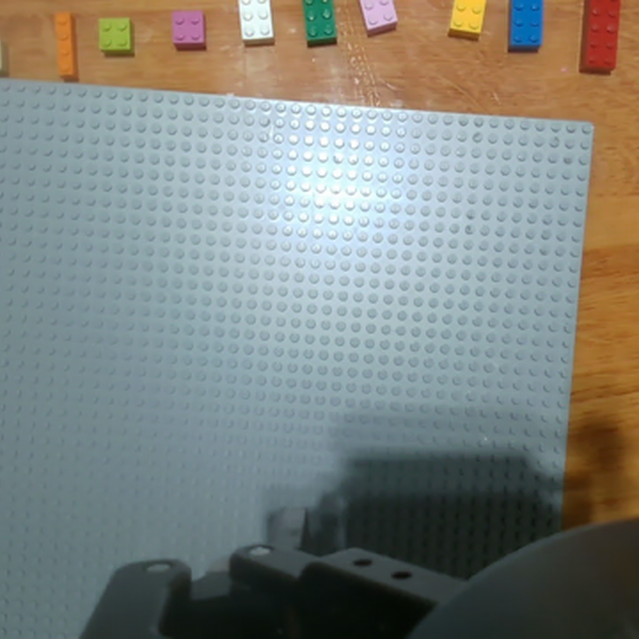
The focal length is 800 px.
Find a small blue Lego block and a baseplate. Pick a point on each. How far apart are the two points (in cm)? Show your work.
Small blue Lego block: at (529, 34), depth ~ 41.4 cm
Baseplate: at (213, 304), depth ~ 42.5 cm
Gap across the image ~ 21.5 cm
Depth gap = 42.5 - 41.4 = 1.1 cm
Total distance = sqrt(gap across the image**2 + depth gap**2) = sqrt(21.5**2 + 1.1**2) = 21.5 cm
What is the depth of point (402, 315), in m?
0.425
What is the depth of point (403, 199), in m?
0.423
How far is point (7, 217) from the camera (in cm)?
42.2
